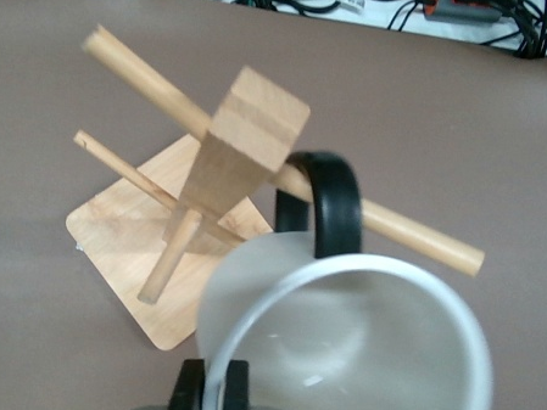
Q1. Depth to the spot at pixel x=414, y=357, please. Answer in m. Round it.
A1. ~0.19 meters

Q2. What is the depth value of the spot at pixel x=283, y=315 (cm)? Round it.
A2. ~22 centimeters

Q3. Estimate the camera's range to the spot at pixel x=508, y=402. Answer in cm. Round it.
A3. ~53 centimeters

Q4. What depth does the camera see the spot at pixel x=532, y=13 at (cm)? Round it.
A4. ~64 centimeters

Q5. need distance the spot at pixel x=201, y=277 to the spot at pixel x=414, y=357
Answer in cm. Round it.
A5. ~30 centimeters

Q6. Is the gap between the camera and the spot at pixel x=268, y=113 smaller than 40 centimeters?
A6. Yes

